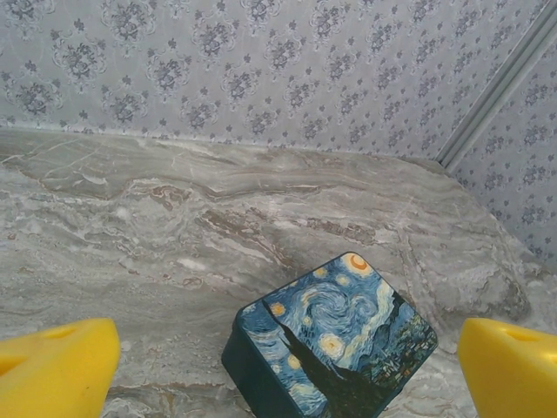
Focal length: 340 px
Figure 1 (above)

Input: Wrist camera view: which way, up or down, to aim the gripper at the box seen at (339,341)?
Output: down
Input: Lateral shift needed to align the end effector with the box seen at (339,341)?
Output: right: 5.0 centimetres
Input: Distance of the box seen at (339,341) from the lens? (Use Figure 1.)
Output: 29.8 centimetres
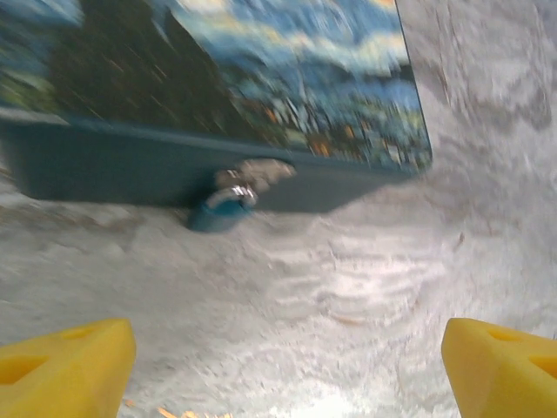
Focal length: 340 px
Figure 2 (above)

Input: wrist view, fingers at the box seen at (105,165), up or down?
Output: up
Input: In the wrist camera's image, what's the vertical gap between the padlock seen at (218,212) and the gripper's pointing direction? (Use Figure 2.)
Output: up: 0.5 centimetres
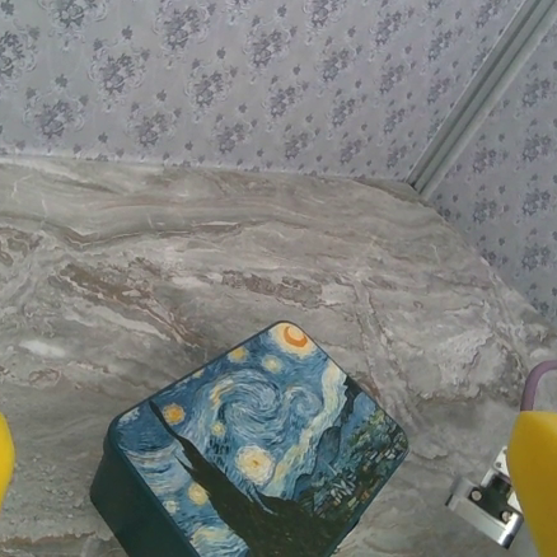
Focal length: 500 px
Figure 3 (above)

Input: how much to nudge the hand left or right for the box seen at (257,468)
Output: right: 0.4 centimetres
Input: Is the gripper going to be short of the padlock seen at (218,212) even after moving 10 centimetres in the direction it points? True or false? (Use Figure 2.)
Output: false
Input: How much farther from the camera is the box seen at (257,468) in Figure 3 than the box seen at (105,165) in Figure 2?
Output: 17.1 centimetres
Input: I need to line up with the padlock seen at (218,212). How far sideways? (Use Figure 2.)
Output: left: 2.9 centimetres
